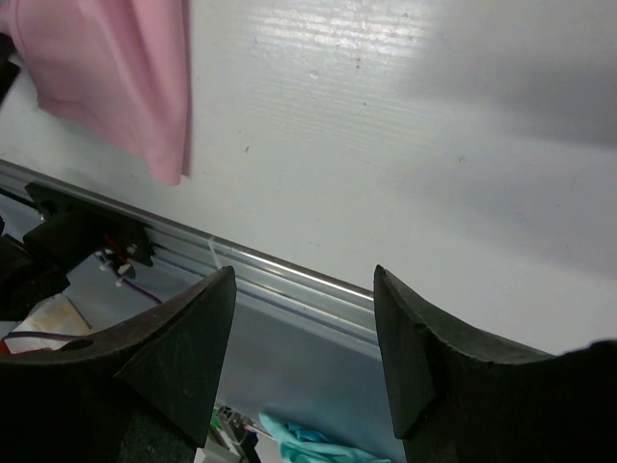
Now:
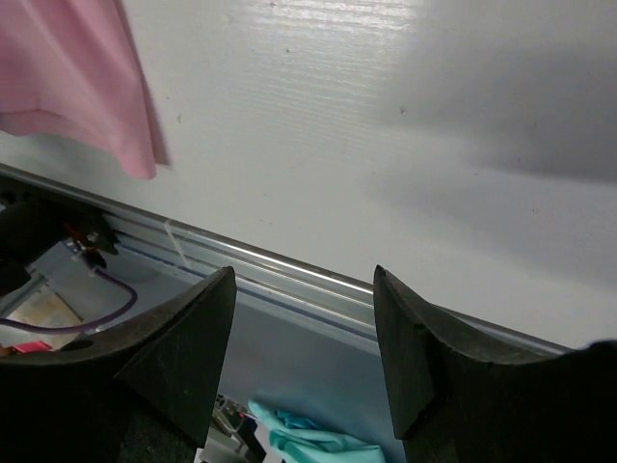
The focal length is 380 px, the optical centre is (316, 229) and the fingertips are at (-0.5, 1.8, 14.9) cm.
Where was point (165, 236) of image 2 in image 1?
[205, 251]
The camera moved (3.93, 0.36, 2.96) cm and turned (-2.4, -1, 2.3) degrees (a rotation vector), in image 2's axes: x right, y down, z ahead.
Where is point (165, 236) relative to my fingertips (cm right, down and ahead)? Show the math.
Same point in image 1: (205, 251)
Lens distortion: small
Corrected for the turn = (205, 251) rotated by (2.4, 1, -2.3) degrees = (213, 239)
Parallax in x = 213 - 165 = 48 px
Pixels from centre = 213 - 316 = -103 px
Depth = (focal length · move right - pixels from centre · move ahead) / parallax = (380 · 3.93 - (-103) · 2.96) / 48 = (1493.4 - (-304.88)) / 48 = 1798.28 / 48 = 37.5 cm
Right of the camera = (x - centre x) · depth / focal length = (165 - 316) · 37.5 / 380 = -14.9 cm
Down from the camera = (y - centre y) · depth / focal length = (236 - 229) · 37.5 / 380 = 0.7 cm
Offset = (right, down, depth) - fingertips = (-14.9, 0.7, 37.5) - (-0.5, 1.8, 14.9) = (-14.4, -1.1, 22.6) cm
Would the fingertips close on that exact spot? no
